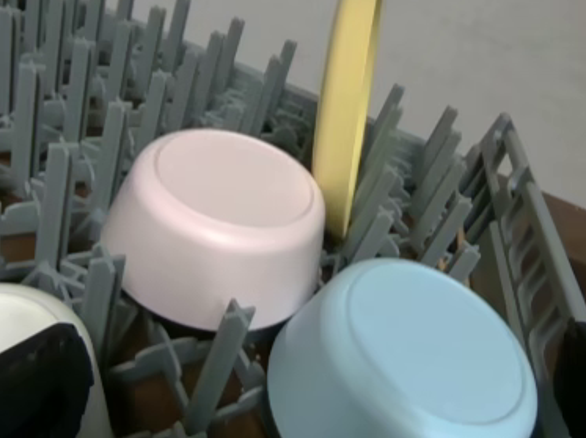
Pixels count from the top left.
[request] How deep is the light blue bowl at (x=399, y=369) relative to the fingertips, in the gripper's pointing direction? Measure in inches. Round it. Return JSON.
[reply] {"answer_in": 3}
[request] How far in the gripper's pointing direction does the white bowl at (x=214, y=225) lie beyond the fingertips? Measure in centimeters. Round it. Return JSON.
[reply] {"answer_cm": 12}
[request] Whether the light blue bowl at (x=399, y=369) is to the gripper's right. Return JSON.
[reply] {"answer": true}
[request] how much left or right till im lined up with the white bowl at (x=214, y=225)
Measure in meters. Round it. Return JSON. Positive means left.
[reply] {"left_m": 0.04}
